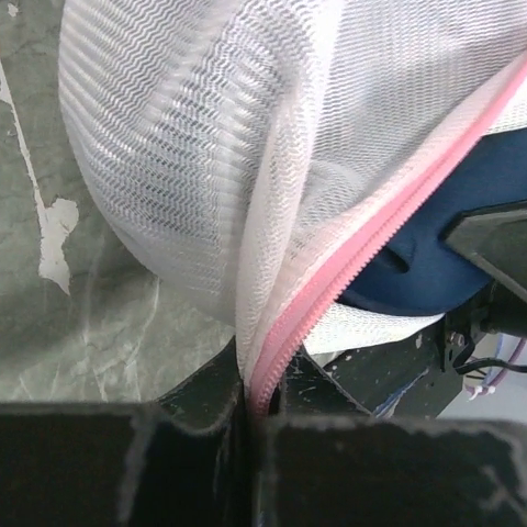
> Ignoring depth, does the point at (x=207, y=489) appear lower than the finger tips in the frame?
Yes.
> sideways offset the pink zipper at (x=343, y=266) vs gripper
My estimate is 0.017 m right.
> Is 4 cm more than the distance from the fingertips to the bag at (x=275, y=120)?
no
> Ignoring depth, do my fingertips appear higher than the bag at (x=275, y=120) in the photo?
No.
